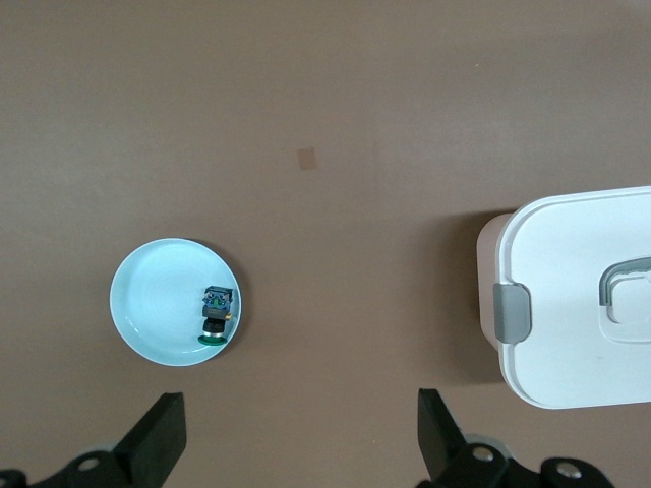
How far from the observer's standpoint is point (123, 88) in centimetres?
53.4

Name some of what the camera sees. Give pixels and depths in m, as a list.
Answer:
- blue plate (154,310): 0.569 m

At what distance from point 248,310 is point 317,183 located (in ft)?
0.684

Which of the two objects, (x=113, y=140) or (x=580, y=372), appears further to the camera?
(x=113, y=140)

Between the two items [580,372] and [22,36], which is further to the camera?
[22,36]

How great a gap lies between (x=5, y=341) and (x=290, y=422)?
436 millimetres

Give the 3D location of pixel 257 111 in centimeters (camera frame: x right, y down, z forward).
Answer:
(-9.7, -18.8, 53.9)

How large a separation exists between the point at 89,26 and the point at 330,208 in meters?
0.405

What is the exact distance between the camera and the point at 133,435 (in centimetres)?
11.7

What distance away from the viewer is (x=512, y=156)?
21.61 inches

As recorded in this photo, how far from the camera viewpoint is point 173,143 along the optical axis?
54.3 centimetres

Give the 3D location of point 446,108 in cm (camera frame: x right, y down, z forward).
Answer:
(16.2, -19.3, 54.1)

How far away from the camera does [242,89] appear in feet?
1.758

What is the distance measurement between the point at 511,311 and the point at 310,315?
0.273m

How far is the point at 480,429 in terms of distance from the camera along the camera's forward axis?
1.961 ft

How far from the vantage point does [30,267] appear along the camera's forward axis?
562 millimetres

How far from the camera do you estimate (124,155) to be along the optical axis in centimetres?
54.5

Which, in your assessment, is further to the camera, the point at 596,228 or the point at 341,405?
the point at 341,405
